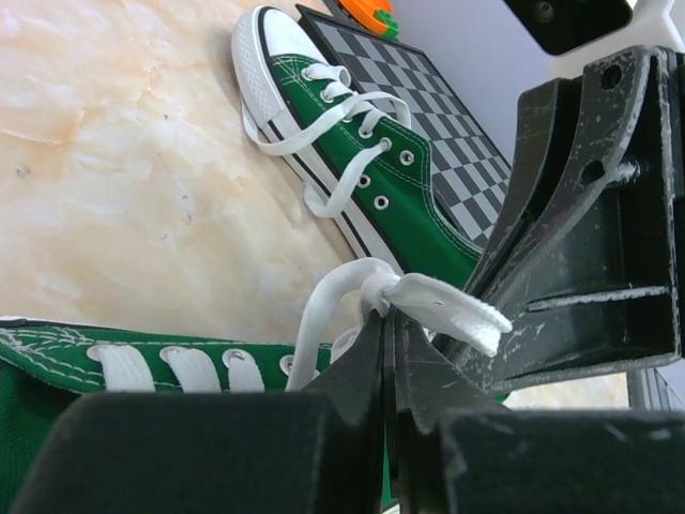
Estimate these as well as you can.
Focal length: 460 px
<question>Tell me the distance from the viewpoint to the point at x=272, y=131.
a. 183 millimeters b. 307 millimeters</question>
<answer>b.</answer>
<question>For this image, determine the depth of the point at x=236, y=295.
a. 229 millimeters b. 109 millimeters</question>
<answer>a.</answer>
<question>Which has more distance from the camera: the point at x=680, y=320 or the point at x=65, y=246?
a. the point at x=65, y=246 b. the point at x=680, y=320</question>
<answer>a.</answer>
<question>camera to the point at x=88, y=387 distance pls
a. 117 millimeters b. 175 millimeters c. 261 millimeters d. 78 millimeters</question>
<answer>a.</answer>
<question>What distance is the point at x=541, y=334 from the camera at?
a. 235 millimeters b. 401 millimeters c. 137 millimeters</question>
<answer>c.</answer>
<question>Tell me how far into the scene the point at x=199, y=244 sits, measured from the camera.
a. 70 millimeters b. 127 millimeters c. 231 millimeters d. 420 millimeters</question>
<answer>c.</answer>
<question>how far between the point at x=236, y=295 and the point at x=541, y=334
a. 77 millimeters b. 274 millimeters c. 517 millimeters d. 145 millimeters</question>
<answer>d.</answer>
